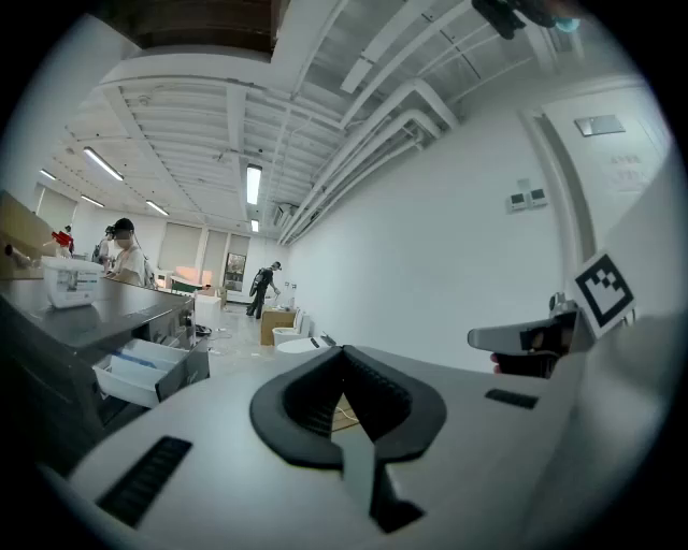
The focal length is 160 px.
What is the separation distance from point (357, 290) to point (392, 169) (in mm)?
1325

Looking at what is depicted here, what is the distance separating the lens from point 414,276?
1.103 m

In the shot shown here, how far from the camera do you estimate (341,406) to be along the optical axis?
3.963 ft

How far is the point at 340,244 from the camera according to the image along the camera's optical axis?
2.231 metres

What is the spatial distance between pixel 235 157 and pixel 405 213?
6.973 ft

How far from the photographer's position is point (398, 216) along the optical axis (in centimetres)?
133.5

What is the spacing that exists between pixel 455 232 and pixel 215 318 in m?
3.812

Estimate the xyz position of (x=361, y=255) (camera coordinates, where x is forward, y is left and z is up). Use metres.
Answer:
(1.745, -0.215, 0.151)

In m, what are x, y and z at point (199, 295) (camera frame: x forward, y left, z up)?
(2.597, 2.829, -0.540)

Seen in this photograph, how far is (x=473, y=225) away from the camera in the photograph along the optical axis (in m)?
0.764

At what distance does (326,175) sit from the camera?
174.5 centimetres

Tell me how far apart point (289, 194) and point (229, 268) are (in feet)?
9.613

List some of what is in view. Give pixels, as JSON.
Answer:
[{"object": "drawer", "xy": [146, 371]}]

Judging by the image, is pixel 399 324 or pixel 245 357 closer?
pixel 399 324

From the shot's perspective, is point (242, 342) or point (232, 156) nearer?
point (232, 156)

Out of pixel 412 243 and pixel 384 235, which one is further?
pixel 384 235

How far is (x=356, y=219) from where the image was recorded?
196.9 cm

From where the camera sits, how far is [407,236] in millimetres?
1212
